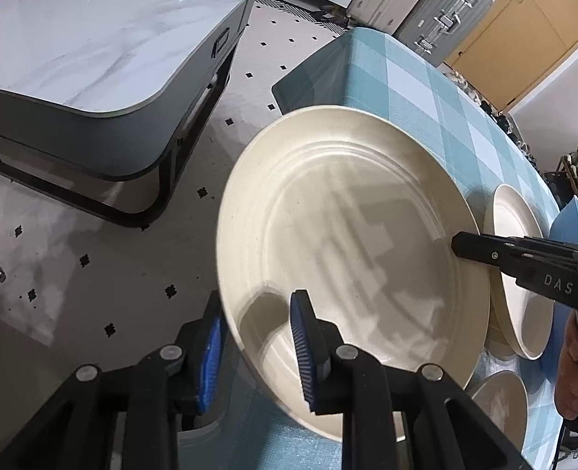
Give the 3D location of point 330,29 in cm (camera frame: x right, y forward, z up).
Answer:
(23.2, 112.4, 99.9)

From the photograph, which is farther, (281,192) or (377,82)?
(377,82)

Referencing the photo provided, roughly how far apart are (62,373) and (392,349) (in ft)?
1.842

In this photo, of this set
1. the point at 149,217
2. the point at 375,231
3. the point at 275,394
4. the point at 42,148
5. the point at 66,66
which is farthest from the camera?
the point at 149,217

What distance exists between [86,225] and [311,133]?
20.72 inches

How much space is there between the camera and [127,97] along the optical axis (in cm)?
23.1

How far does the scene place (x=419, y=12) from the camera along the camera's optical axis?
1027mm

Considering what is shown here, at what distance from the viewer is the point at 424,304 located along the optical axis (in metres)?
0.169

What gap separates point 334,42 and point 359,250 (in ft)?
0.969

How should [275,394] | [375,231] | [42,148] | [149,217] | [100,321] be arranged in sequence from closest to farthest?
[275,394]
[375,231]
[42,148]
[100,321]
[149,217]

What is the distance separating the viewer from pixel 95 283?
1.468 ft

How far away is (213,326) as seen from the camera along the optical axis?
92 millimetres

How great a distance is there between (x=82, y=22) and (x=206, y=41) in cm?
20.0

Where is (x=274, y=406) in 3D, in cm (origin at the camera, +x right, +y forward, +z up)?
(-0.5, 12.0, -8.3)

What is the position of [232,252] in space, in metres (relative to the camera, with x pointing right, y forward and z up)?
(-0.025, 0.123, -0.008)

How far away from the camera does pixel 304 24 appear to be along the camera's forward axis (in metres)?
1.047

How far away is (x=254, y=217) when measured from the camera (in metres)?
0.138

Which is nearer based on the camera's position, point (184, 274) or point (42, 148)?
point (42, 148)

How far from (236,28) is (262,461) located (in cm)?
67.9

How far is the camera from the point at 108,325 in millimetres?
434

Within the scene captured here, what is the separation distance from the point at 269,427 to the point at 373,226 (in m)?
0.128

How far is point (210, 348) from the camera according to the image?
0.083 metres

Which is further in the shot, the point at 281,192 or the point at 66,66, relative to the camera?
the point at 66,66
